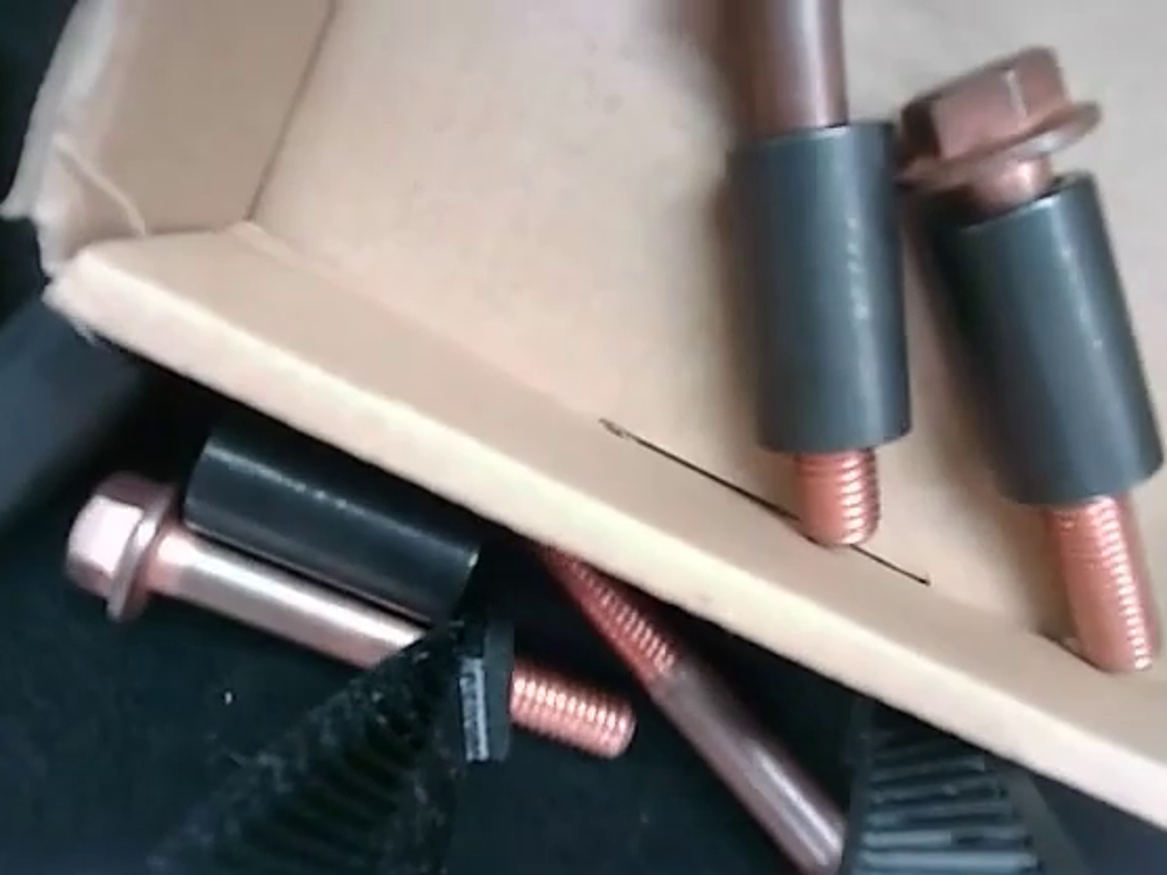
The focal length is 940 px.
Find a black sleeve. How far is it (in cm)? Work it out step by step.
Location: (328, 515)
Opposite edges: (197, 461), (465, 577)
Size in pixels = √((465 - 197)² + (577 - 461)²) = 292 px
Real size ≈ 3.6 cm
Distance = focal length · real size / size in pixels = 940 · 3.6 / 292 = 11.6 cm
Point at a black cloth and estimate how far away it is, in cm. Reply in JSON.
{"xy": [3, 735], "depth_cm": 13.5}
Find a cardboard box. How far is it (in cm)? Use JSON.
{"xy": [508, 473], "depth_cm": 9.1}
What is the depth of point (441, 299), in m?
0.122
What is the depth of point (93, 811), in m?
0.139
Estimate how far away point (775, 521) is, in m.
0.125
